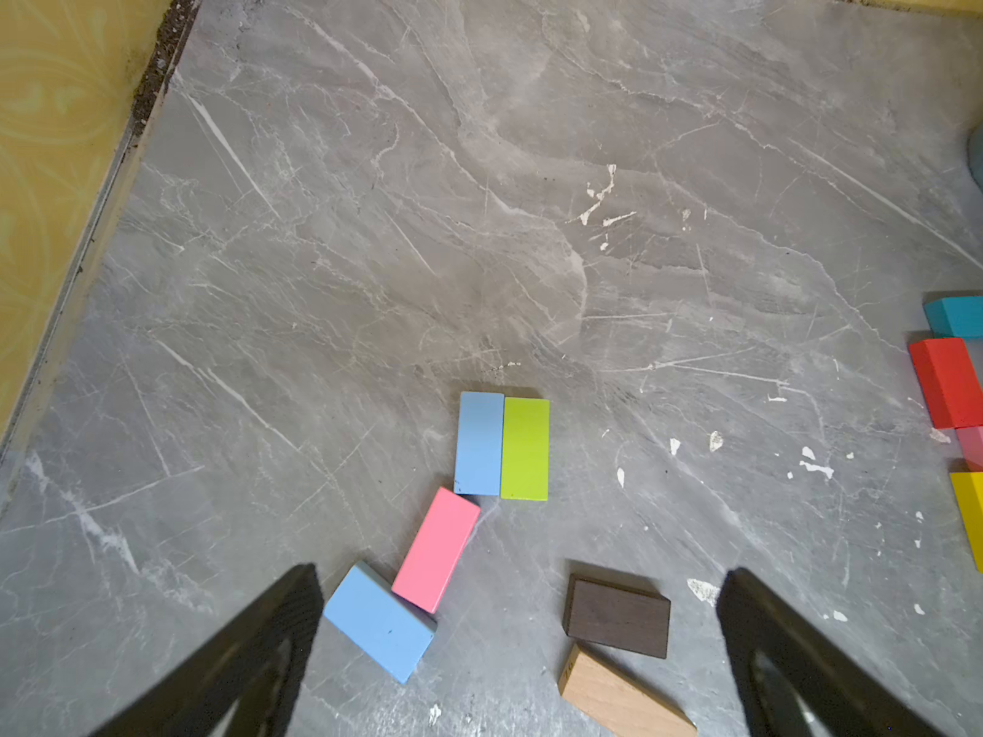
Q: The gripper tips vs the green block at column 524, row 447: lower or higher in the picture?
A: In the picture, the gripper tips appear lower than the green block at column 524, row 447.
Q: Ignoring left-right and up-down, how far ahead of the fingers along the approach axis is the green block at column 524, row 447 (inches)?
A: Approx. 5.9 inches.
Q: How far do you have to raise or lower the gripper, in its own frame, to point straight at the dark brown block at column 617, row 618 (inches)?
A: Shift 5.9 inches down.
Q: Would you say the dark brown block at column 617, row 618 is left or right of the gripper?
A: Right, that's it.
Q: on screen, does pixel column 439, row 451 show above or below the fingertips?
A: In the picture, pixel column 439, row 451 is above the fingertips.
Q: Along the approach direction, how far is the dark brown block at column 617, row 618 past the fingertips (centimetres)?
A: The dark brown block at column 617, row 618 is 8.9 centimetres ahead.
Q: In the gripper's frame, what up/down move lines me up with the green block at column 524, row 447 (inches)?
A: It's 3.1 inches down in the gripper's frame.
